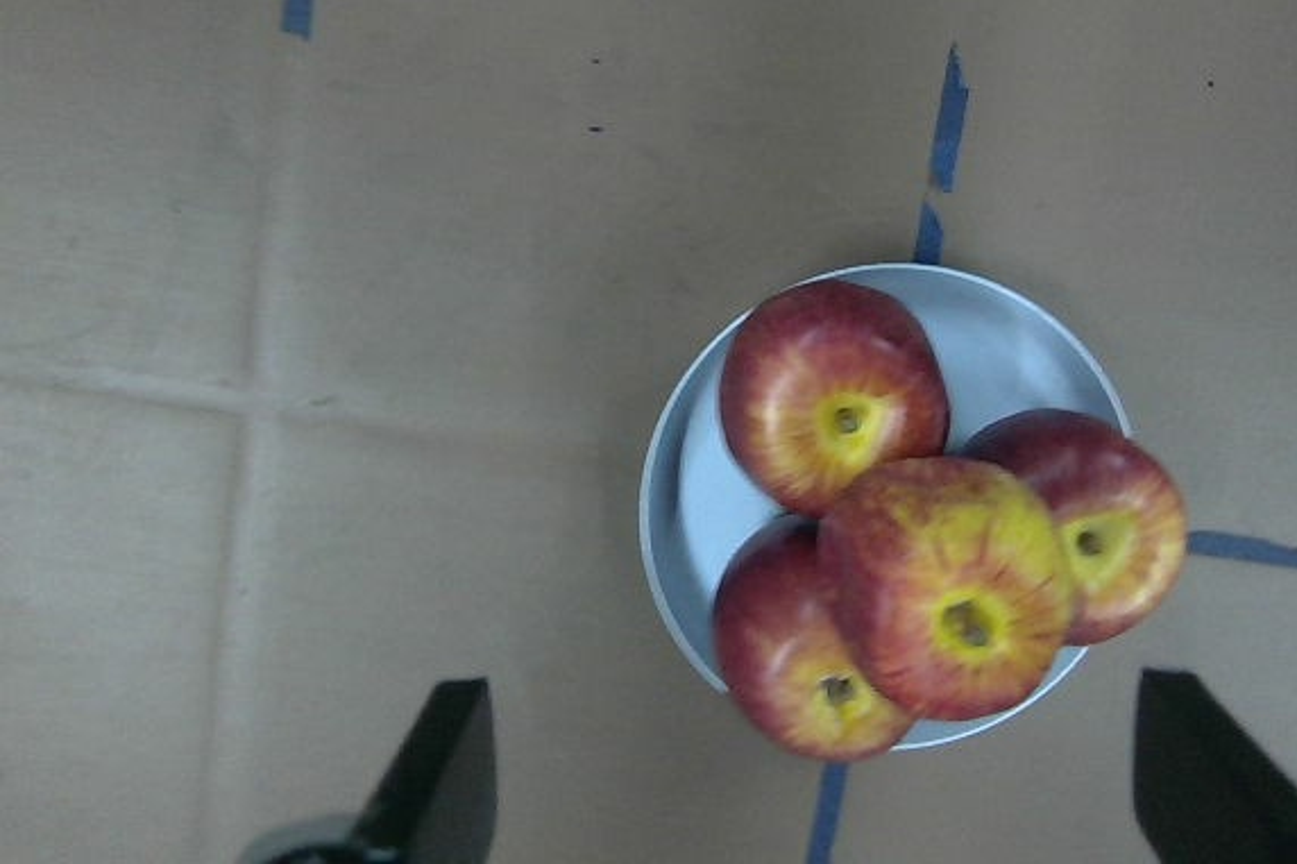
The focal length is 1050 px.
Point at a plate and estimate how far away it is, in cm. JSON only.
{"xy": [1010, 359], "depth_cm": 39.2}
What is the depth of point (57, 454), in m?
0.382
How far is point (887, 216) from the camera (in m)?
0.388
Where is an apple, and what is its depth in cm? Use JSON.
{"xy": [1116, 502], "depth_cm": 33.4}
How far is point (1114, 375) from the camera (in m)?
0.399
